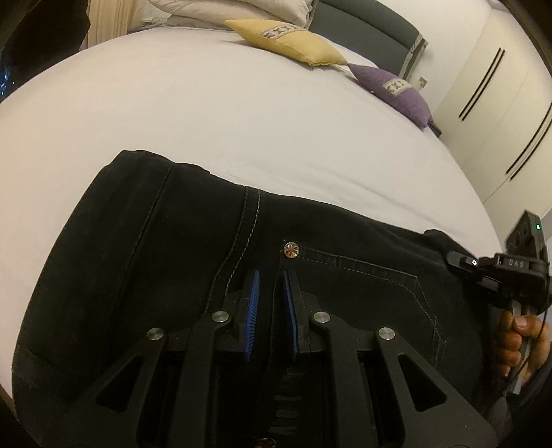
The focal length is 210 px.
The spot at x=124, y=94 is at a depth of 0.252 metres.
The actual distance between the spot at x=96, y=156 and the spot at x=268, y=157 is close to 0.206 metres.
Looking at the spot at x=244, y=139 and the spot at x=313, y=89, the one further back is the spot at x=313, y=89.
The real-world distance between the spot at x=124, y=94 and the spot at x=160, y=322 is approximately 0.374 metres.
